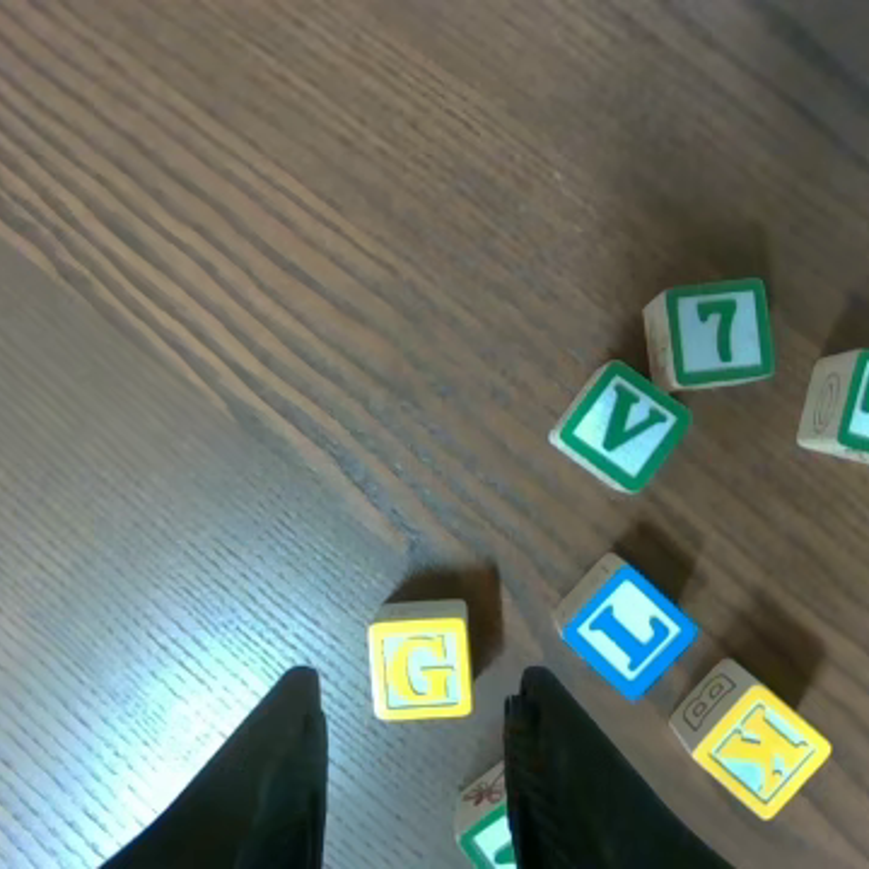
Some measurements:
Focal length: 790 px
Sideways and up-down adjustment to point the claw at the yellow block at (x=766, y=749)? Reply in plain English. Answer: Before approaching the yellow block at (x=766, y=749), the arm must first move 107 millimeters to the right and 113 millimeters down.
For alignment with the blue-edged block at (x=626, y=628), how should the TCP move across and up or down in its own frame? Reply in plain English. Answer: To line the gripper up with the blue-edged block at (x=626, y=628) in its own frame, it should move 66 millimeters to the right and 83 millimeters down.
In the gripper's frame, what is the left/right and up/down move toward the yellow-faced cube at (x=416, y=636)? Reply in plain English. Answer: To line the gripper up with the yellow-faced cube at (x=416, y=636) in its own frame, it should move 3 millimeters to the right and 88 millimeters down.
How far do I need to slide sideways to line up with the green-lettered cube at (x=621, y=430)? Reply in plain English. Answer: In the left-right direction, the green-lettered cube at (x=621, y=430) is displaced from the claw by 64 millimeters to the right.
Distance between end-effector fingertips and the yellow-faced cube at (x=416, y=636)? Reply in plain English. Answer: The yellow-faced cube at (x=416, y=636) sits 147 millimeters from the gripper's fingertips.
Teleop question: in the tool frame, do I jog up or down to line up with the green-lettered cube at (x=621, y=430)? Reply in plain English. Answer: For pointing at the green-lettered cube at (x=621, y=430), the required vertical shift in gripper coordinates is down.
